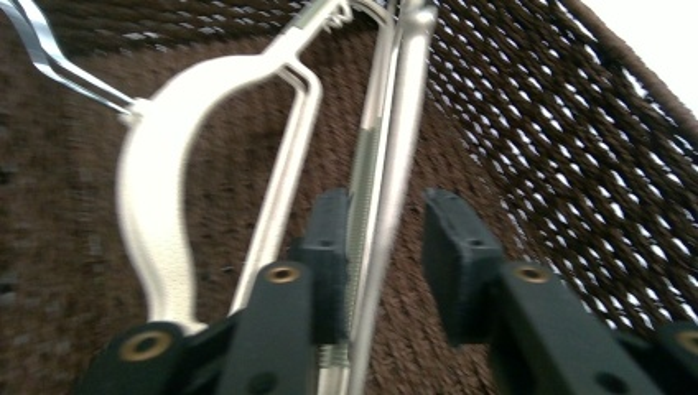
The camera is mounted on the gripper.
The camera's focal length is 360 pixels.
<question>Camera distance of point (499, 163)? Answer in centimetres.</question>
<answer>The camera is 24.4 centimetres from point (499, 163).</answer>
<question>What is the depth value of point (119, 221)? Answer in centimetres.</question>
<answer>Its depth is about 20.1 centimetres.</answer>
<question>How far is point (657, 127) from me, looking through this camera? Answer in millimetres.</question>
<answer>Maybe 151 millimetres.</answer>
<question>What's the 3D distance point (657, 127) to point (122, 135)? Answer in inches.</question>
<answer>Close to 11.3 inches.</answer>
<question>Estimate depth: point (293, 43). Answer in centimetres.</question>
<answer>Estimated at 21.8 centimetres.</answer>
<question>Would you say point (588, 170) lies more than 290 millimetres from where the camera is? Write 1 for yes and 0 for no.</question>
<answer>0</answer>
